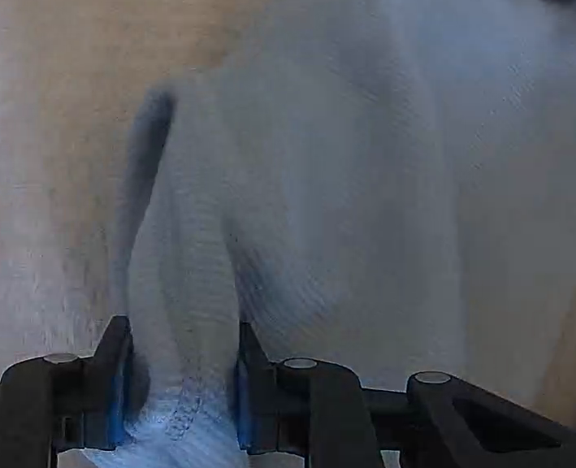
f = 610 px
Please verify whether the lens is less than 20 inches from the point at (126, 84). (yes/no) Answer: Yes.
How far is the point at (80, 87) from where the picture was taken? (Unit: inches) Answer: Close to 7.5 inches.
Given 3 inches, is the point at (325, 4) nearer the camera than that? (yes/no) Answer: No.
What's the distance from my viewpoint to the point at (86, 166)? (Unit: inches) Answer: 7.4 inches, roughly.
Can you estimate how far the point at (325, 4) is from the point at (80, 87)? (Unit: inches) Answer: Estimated: 3.6 inches.
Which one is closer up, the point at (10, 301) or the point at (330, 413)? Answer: The point at (330, 413) is the nearer one.
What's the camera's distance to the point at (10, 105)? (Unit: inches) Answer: It's about 7.1 inches away.
